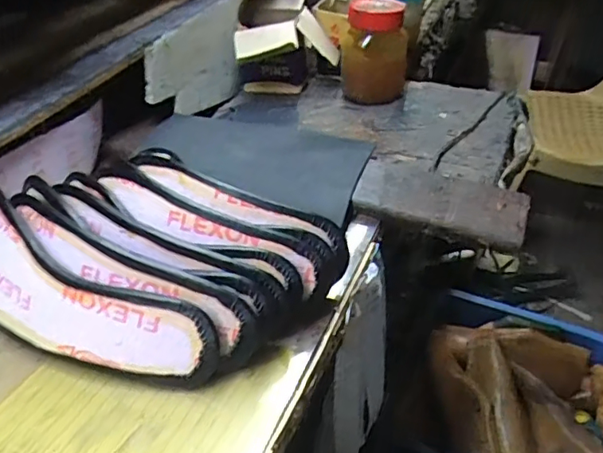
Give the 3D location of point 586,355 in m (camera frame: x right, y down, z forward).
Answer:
(0.528, 0.238, 1.021)

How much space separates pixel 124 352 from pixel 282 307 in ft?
0.34

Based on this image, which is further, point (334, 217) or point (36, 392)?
point (334, 217)

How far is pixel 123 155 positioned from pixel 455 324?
74.2 cm

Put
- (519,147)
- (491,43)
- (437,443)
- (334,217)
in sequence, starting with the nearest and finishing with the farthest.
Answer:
(334,217)
(519,147)
(437,443)
(491,43)

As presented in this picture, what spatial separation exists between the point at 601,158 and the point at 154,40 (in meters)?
1.03

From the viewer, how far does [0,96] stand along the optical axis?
503mm

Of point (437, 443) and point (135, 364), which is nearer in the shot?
point (135, 364)

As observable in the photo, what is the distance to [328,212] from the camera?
53.3 cm

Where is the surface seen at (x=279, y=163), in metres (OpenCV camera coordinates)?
(-0.023, -0.066, 0.582)

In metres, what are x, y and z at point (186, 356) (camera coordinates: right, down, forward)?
(-0.072, 0.082, 0.351)

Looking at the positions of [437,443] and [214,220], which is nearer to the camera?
[214,220]

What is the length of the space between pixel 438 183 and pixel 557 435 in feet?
1.75

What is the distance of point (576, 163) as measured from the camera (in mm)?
1216

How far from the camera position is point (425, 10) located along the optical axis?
988 millimetres

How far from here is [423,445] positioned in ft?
2.75

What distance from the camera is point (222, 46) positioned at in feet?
2.24

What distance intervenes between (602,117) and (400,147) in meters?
1.01

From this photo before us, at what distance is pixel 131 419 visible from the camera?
344 mm

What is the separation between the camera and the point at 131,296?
347mm

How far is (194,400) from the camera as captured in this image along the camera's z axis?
1.156 feet

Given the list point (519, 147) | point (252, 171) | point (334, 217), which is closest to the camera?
point (334, 217)
